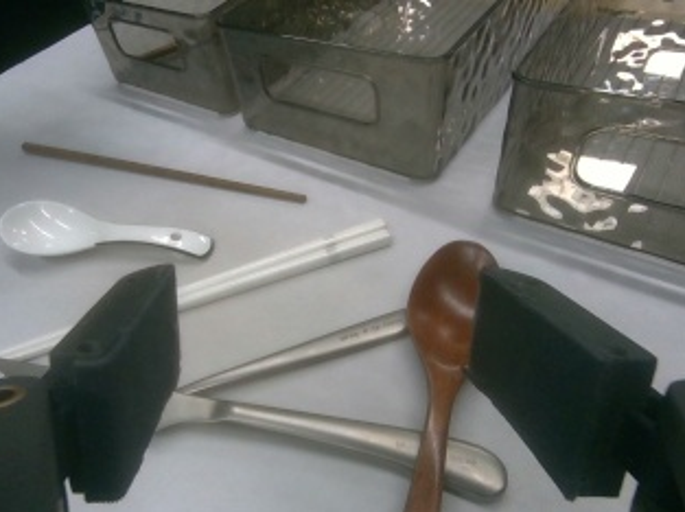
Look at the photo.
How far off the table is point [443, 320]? Its height is 0.6 inches.
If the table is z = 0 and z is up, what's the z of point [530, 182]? It's 1.0 inches up.
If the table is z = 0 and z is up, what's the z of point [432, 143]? It's 1.1 inches up.
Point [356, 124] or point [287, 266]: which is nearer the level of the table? Point [287, 266] is lower.
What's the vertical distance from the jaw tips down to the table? The tips are 4.1 inches up.
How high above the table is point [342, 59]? Its height is 2.7 inches.
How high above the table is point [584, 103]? Its height is 2.8 inches.
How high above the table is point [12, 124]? It's 0.0 inches up.
